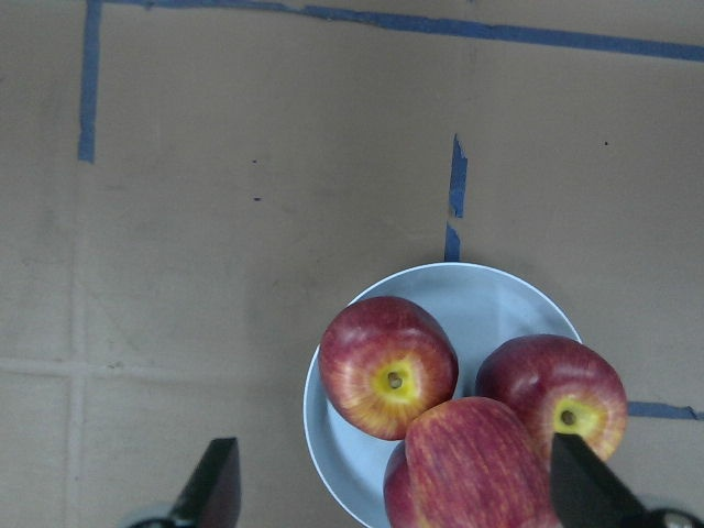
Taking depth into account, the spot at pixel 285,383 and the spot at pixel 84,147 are 19.5 cm apart.
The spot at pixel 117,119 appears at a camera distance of 31.9 cm.
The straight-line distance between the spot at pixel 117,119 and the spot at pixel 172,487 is 23.9 cm.
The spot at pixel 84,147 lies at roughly 31.9 cm from the camera.
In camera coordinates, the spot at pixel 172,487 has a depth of 33.3 cm.
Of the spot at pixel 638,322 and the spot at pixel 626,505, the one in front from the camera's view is the spot at pixel 626,505.
